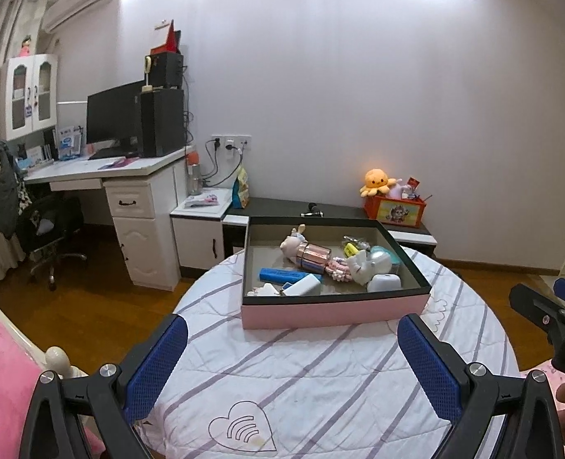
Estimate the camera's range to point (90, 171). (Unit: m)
1.016 m

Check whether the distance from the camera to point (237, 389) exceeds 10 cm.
yes

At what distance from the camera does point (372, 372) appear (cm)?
26.4 cm

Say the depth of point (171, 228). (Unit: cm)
130.4 cm

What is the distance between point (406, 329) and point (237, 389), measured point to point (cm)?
22.2 cm

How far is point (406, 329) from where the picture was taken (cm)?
9.5 cm

